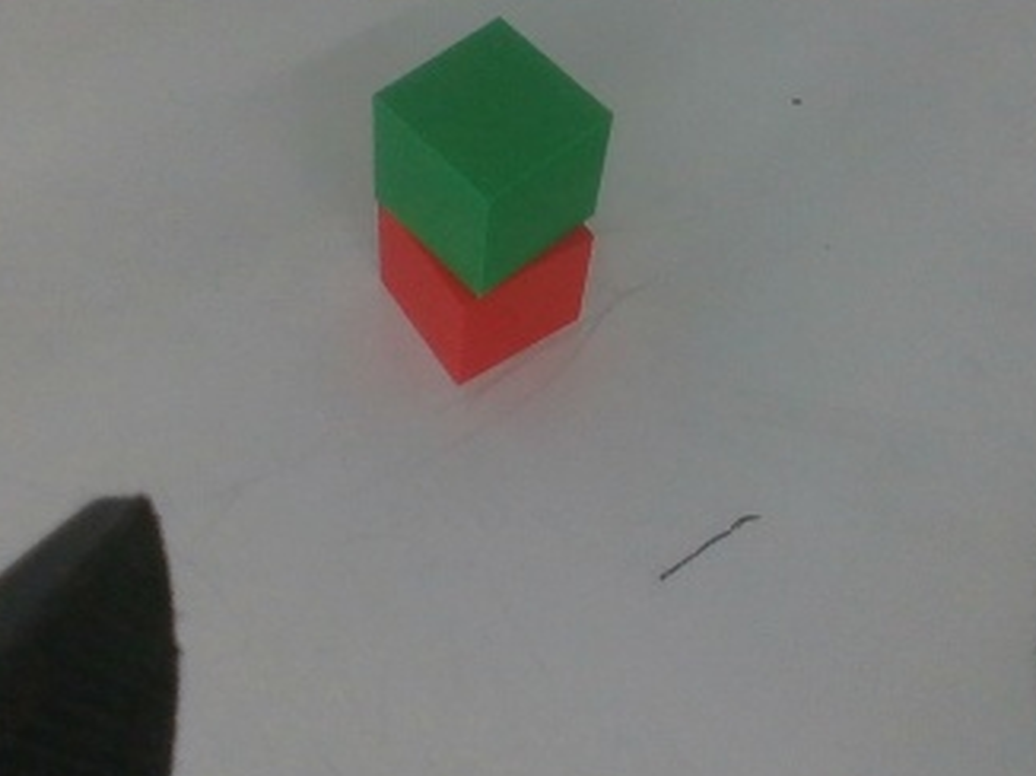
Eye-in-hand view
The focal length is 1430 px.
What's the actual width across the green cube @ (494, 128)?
6.7 cm
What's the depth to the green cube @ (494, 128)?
41.2 cm
